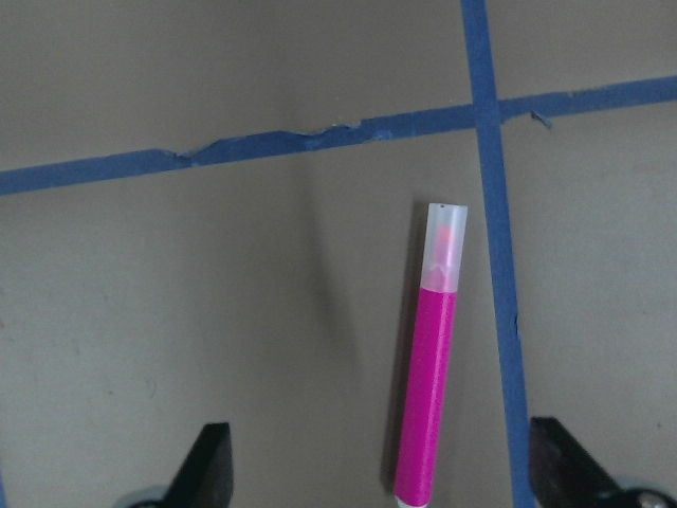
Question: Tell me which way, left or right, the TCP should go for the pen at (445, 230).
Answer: right

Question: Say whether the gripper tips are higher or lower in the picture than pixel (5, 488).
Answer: higher

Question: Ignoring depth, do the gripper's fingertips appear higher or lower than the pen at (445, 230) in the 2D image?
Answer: lower

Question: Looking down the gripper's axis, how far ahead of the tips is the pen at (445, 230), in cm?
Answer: 4.5

